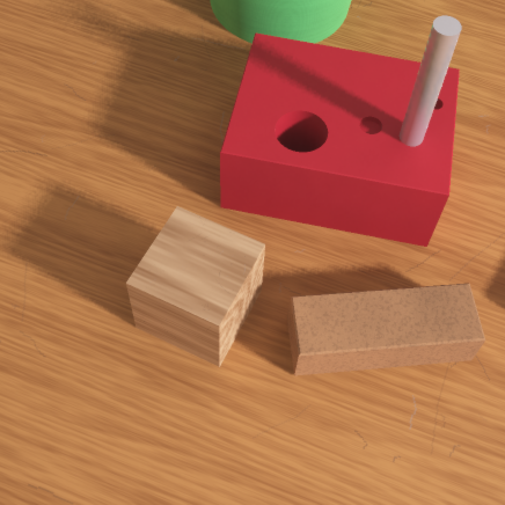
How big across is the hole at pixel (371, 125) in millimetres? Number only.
10

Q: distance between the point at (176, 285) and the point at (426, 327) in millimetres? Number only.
103

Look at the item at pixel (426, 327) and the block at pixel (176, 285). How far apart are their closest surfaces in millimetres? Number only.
16

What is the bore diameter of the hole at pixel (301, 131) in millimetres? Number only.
24

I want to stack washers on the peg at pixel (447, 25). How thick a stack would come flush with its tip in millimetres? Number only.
65

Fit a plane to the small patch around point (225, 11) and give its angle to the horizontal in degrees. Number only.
84

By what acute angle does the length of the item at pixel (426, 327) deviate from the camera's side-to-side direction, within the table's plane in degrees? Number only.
6

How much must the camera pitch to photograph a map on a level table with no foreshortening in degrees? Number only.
31

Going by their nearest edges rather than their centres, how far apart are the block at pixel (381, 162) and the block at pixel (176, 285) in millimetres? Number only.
32

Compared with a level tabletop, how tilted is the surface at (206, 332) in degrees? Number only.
90

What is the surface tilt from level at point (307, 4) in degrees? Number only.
85

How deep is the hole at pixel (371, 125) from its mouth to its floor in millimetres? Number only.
3

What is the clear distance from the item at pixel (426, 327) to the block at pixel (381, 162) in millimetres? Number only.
32

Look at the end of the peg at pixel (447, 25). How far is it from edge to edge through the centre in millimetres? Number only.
11

